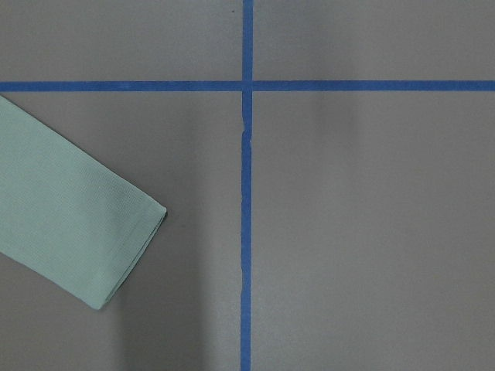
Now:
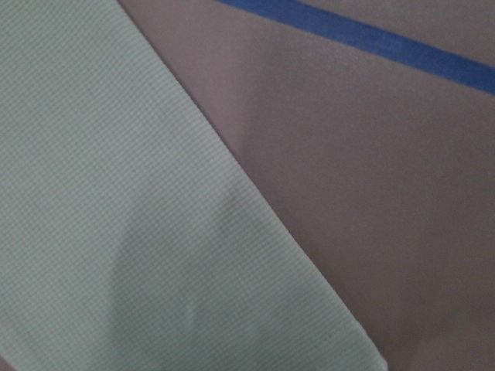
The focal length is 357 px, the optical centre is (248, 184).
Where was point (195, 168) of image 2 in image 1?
[68, 159]
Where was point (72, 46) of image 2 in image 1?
[4, 128]
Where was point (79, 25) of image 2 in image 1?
[4, 118]
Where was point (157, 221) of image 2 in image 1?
[61, 185]
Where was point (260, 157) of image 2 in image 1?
[92, 145]
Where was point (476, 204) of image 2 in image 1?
[182, 135]
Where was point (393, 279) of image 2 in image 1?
[161, 175]
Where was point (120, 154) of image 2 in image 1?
[37, 163]
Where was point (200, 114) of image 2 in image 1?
[63, 137]
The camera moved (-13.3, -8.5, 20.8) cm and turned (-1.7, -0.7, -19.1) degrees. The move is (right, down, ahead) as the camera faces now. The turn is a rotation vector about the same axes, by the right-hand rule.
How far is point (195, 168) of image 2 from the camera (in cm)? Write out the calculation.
Match in image 1: (68, 159)
Lens distortion: small
Without the rotation = (68, 159) rotated by (1.7, 0.7, 19.1) degrees = (92, 92)
Disparity in x = 92 - 195 = -103 px
Pixels from centre = 92 - 248 = -156 px
Depth = (focal length · move right - pixels from centre · move ahead) / disparity = (357 · (-13.3) - (-156) · 20.8) / (-103) = (-4748.1 - (-3244.8)) / (-103) = -1503.3 / (-103) = 14.6 cm
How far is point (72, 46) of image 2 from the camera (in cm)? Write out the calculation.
Match in image 1: (4, 128)
Lens distortion: small
Without the rotation = (4, 128) rotated by (1.7, 0.7, 19.1) degrees = (42, 41)
Disparity in x = 42 - 72 = -30 px
Pixels from centre = 42 - 248 = -206 px
Depth = (focal length · move right - pixels from centre · move ahead) / disparity = (357 · (-13.3) - (-206) · 20.8) / (-30) = (-4748.1 - (-4284.8)) / (-30) = -463.3 / (-30) = 15.4 cm
